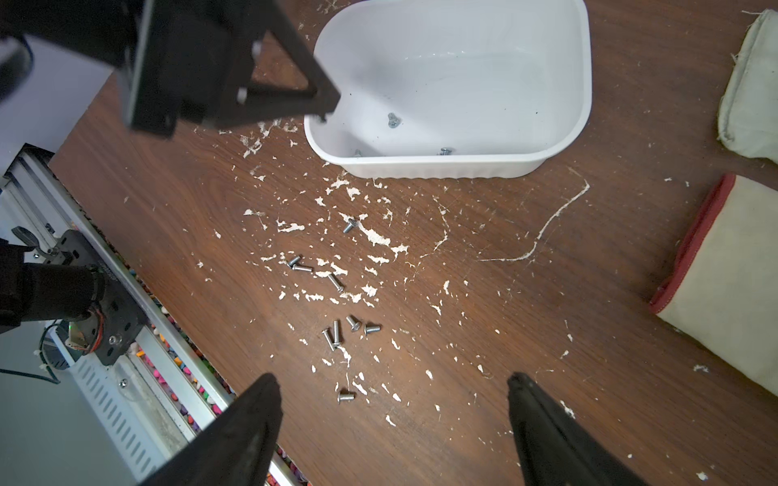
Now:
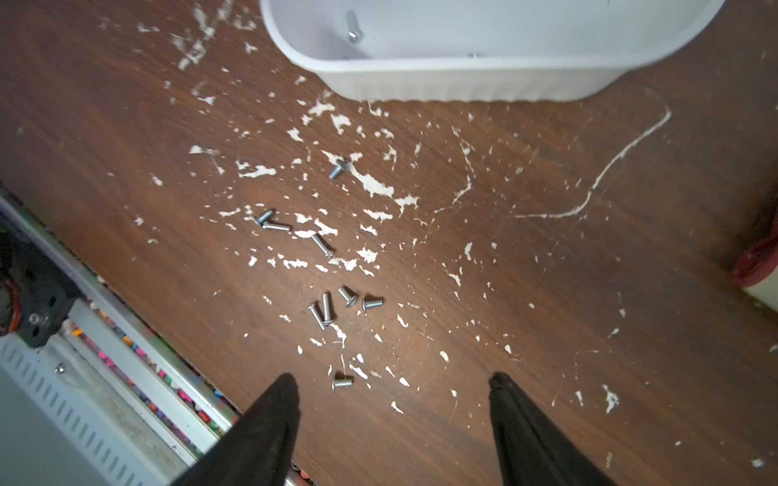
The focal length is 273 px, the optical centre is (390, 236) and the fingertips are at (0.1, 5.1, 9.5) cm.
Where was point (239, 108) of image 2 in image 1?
[281, 183]
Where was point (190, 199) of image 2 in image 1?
[240, 248]
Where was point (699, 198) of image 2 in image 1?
[618, 246]
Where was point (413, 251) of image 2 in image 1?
[404, 287]
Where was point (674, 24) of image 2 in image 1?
[566, 131]
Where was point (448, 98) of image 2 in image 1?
[428, 176]
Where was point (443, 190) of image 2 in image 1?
[427, 240]
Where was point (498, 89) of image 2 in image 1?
[459, 171]
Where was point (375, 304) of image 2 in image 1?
[374, 330]
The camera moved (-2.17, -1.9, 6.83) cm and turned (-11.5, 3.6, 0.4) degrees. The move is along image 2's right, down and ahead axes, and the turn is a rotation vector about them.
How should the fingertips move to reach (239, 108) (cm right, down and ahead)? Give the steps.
Match in image 1: (281, 183)
Lens distortion: small, but non-square pixels can throw off triangulation
Depth: about 24.2 cm
Right of the camera: about -13.5 cm
Down from the camera: about -10.6 cm
From the fingertips = (right, down, depth) - fingertips = (-13.5, -10.6, 24.2) - (0.1, 5.1, 9.5) = (-13.6, -15.7, 14.7) cm
Between the fingers? no
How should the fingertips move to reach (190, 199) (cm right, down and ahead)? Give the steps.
Match in image 1: (240, 248)
Lens distortion: small
With the camera's turn undone = (240, 248) rotated by (11.5, -3.6, -0.4) degrees = (215, 193)
Parallax in x = 215 - 190 = 25 px
Pixels from centre = 215 - 390 = -175 px
Depth = (focal length * move right - pixels from centre * move ahead) / parallax = (273 * (-2.17) - (-175) * 6.83) / 25 = (-592.41 - (-1195.25)) / 25 = 602.84 / 25 = 24.1 cm
Right of the camera: about -17.8 cm
Down from the camera: about -3.0 cm
From the fingertips = (right, down, depth) - fingertips = (-17.8, -3.0, 24.1) - (0.1, 5.1, 9.5) = (-17.9, -8.1, 14.6) cm
Between the fingers? no
